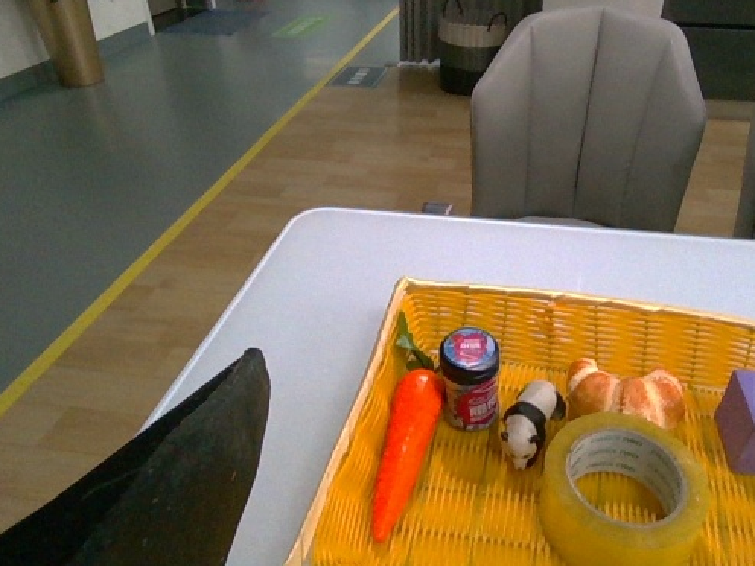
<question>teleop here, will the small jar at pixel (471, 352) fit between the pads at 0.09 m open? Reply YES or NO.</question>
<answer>YES</answer>
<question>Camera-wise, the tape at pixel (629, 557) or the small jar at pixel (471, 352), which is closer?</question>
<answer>the tape</answer>
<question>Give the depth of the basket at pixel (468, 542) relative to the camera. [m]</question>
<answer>roughly 0.42 m</answer>
